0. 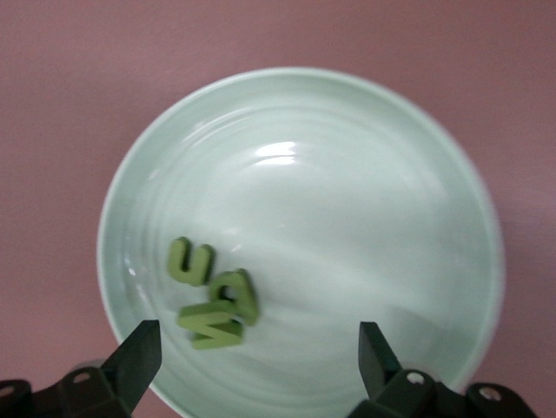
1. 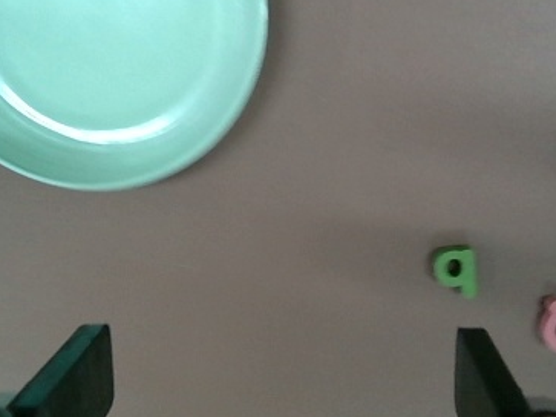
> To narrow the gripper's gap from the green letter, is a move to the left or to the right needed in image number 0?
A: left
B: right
A
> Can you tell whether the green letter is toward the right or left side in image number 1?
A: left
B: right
B
